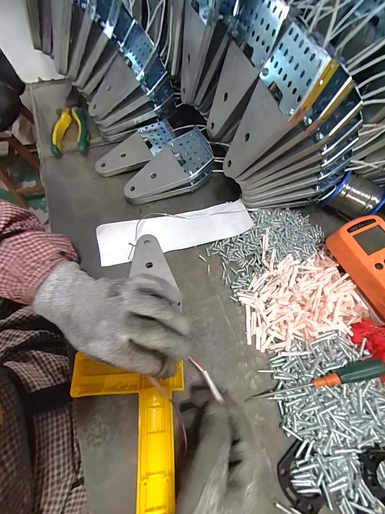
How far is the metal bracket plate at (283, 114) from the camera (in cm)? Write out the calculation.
Opposite edges: (314, 43), (229, 177)
Physical size ≈ 16.3 cm
Size in pixels = √((314 - 229)² + (177 - 43)²) = 159 px
Focal length ≈ 210 px
Distance from the camera = focal length × physical size / size in pixels = 210 × 16.3 / 159 = 21.5 cm
